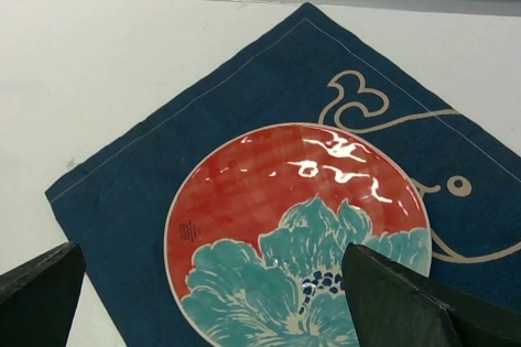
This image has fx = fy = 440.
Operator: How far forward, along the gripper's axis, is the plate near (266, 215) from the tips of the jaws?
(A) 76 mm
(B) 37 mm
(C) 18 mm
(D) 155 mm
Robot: (D)
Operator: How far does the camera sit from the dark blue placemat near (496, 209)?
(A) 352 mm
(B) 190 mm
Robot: (A)
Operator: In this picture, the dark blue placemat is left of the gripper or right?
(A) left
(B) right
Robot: (B)
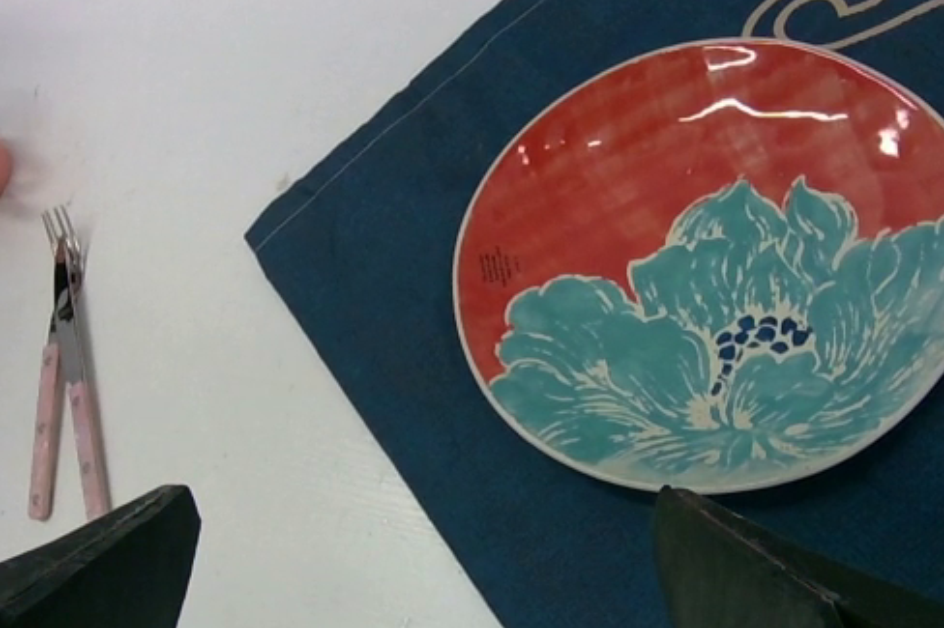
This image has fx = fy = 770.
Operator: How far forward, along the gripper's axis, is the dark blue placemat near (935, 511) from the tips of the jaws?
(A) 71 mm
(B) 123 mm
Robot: (A)
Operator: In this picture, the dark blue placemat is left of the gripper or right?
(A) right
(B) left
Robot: (A)
